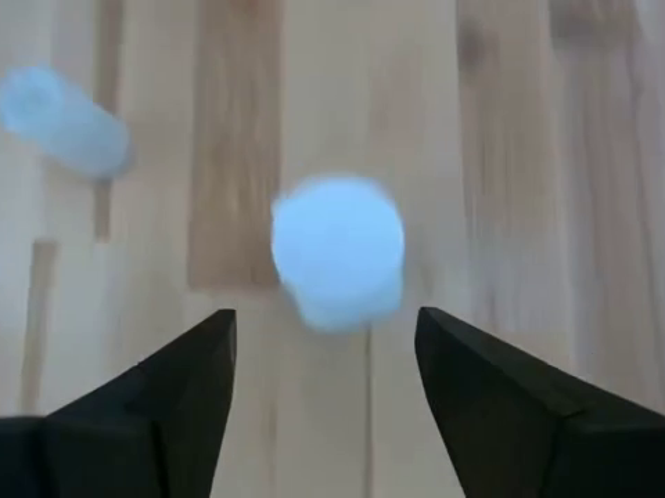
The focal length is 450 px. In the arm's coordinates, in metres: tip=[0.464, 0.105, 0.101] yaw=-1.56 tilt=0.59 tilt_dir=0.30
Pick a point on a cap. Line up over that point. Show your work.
Cap: pixel (337, 262)
Where the gripper would land: (352, 336)
Offset right in the image: about 0.000 m
Offset up in the image: about 0.020 m
Image right, in the arm's axes = (cos(yaw), sin(yaw)) = (cos(-1.56), sin(-1.56)) = (0.011, -1.000)
Image up, in the arm's axes = (-sin(yaw), cos(yaw)) = (1.000, 0.011)
Move = offset right * image right + offset up * image up = 0.000 * (0.011, -1.000) + 0.020 * (1.000, 0.011) = (0.020, 0.000) m
Target = tip + move = (0.464, 0.105) + (0.020, 0.000) = (0.484, 0.105) m
Distance to move = sqrt(0.020^2 + 0.000^2) = 0.02000 m
Lined up before the move (within 0.02 m)? 0.02000 >= 0.02, so no
